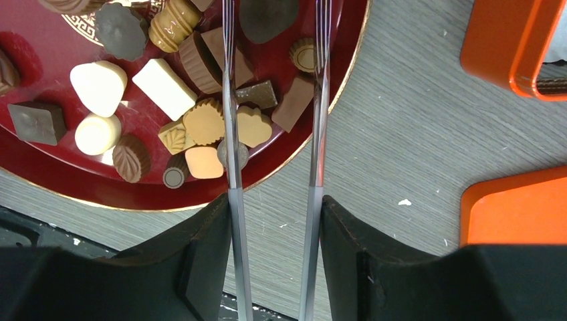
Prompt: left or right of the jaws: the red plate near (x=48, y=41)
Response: Left.

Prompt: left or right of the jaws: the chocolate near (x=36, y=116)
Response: Left.

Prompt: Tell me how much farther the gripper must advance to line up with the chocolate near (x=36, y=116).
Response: 6.7 cm.

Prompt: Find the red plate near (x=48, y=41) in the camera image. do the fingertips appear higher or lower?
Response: Lower.

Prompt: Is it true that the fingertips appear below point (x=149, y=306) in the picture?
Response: No.

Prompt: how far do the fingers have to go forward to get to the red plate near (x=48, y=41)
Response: 9.8 cm.

